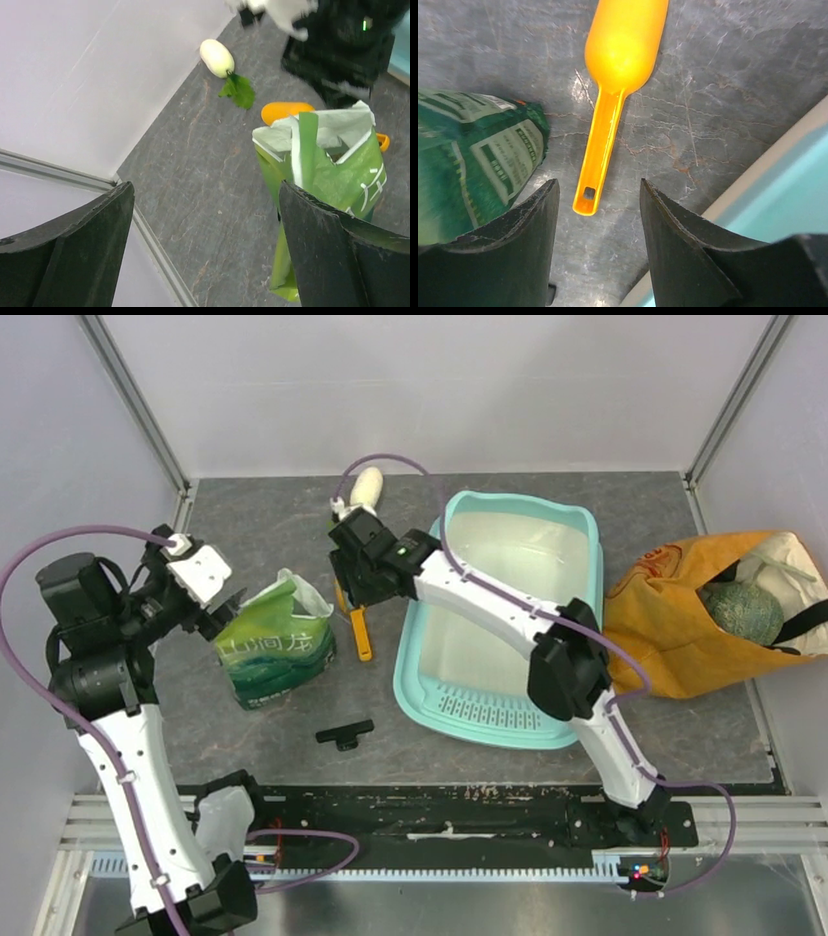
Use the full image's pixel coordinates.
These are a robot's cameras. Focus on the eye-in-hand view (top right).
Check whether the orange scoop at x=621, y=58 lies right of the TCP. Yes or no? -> Yes.
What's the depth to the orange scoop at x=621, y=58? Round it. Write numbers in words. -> Twenty-one centimetres.
